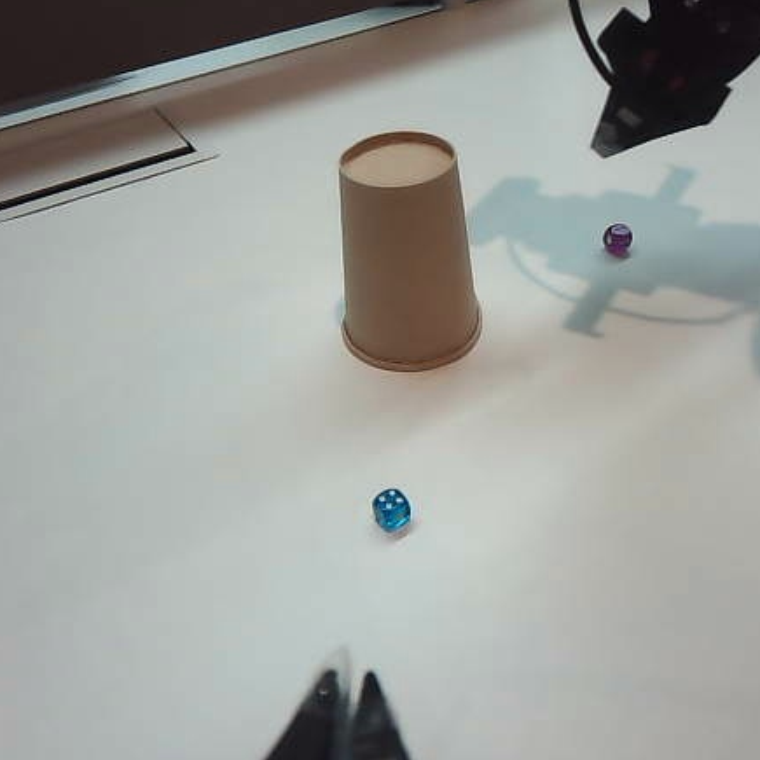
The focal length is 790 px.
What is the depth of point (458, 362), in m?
0.389
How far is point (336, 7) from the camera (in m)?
0.703
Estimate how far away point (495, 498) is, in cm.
32.5
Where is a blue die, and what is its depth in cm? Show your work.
Location: (390, 511)
Opposite edges: (386, 489), (397, 533)
Size in the image = sqrt((397 - 386)^2 + (533 - 489)^2) = 45 px
Physical size: about 1.8 cm
Distance from the camera = focal length * physical size / size in the image = 790 * 1.8 / 45 = 31.6 cm
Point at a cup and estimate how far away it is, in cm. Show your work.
Location: (409, 250)
Opposite edges: (406, 131), (412, 372)
Size in the image = sqrt((412 - 406)^2 + (372 - 131)^2) = 241 px
Physical size: about 11.3 cm
Distance from the camera = focal length * physical size / size in the image = 790 * 11.3 / 241 = 37.0 cm
